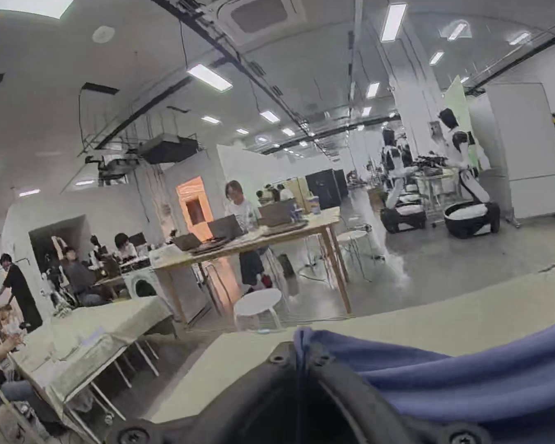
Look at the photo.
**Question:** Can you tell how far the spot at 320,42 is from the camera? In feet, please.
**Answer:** It's roughly 17.4 ft from the lens.

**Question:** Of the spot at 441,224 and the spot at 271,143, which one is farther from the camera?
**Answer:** The spot at 271,143 is further.

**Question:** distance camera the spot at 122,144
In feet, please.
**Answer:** 20.2 ft from the camera.

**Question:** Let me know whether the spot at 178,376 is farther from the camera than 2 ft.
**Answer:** Yes.

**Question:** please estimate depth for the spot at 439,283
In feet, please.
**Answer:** It's roughly 5.2 ft from the lens.

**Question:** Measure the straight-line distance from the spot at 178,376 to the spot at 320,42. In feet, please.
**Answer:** approx 24.7 ft

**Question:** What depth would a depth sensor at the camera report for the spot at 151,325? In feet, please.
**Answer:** 4.8 ft or so.

